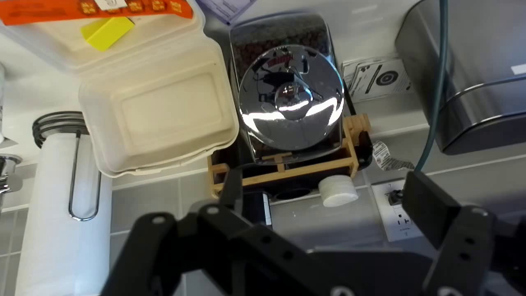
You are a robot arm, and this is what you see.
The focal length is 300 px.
The width of the lid is 126 millimeters.
Ranking the wooden rack and the lid by depth, the farther comes out as the wooden rack.
A string stretched from the lid near (291,99) to the wooden rack near (287,174) would measure 183 millimeters.
